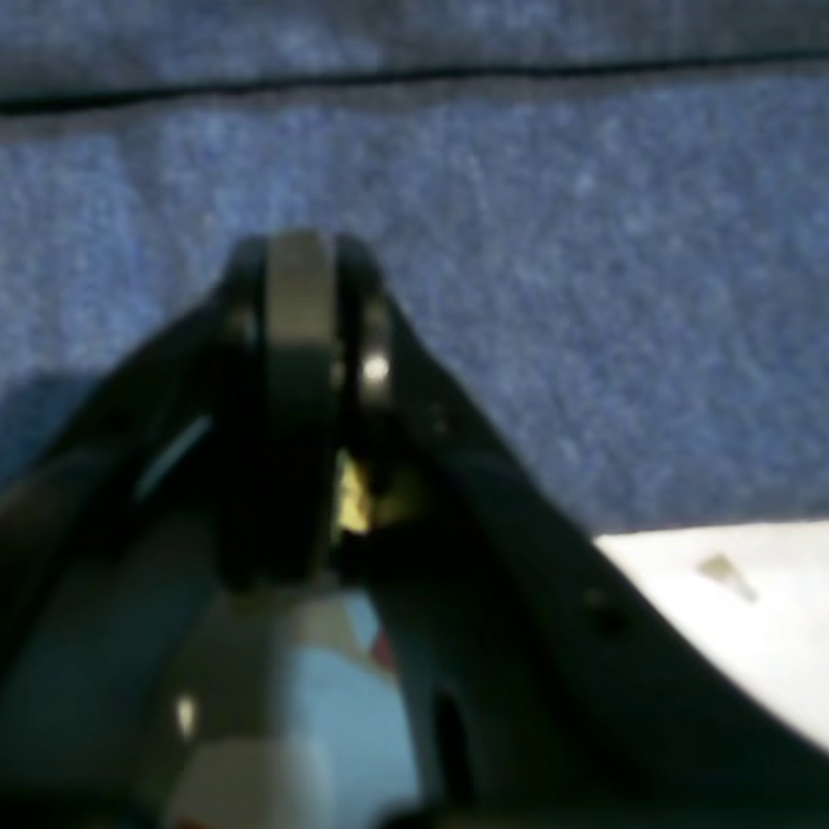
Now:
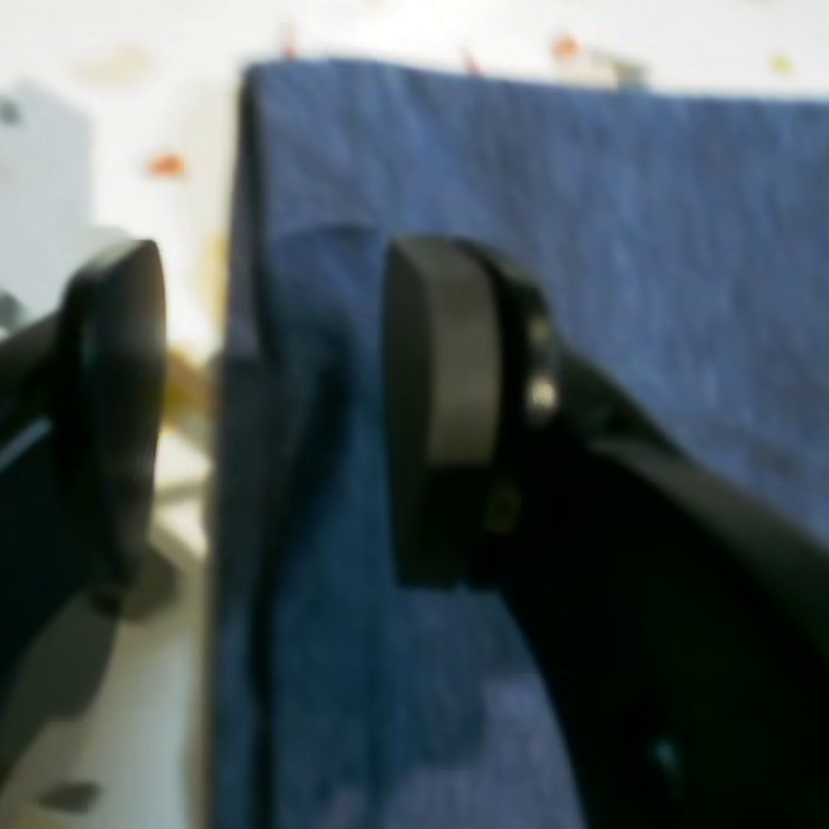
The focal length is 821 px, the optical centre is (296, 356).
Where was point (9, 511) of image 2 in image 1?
on the gripper
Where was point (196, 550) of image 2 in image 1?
out of view
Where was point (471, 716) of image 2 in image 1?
out of view
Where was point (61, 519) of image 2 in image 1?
on the gripper
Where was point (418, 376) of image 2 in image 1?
on the gripper
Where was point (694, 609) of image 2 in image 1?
on the gripper
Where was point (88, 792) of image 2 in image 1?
out of view
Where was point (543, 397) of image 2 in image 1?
on the gripper
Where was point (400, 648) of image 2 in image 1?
out of view
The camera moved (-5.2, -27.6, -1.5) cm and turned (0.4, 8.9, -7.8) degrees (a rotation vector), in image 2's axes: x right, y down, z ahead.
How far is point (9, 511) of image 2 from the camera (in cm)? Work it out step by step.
In image 1: it moves with the camera, so can't triangulate
Depth by eye ≈ 8.2 cm
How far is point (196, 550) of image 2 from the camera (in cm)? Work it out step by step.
In image 1: out of view, so can't triangulate
Depth by eye ≈ 12.9 cm
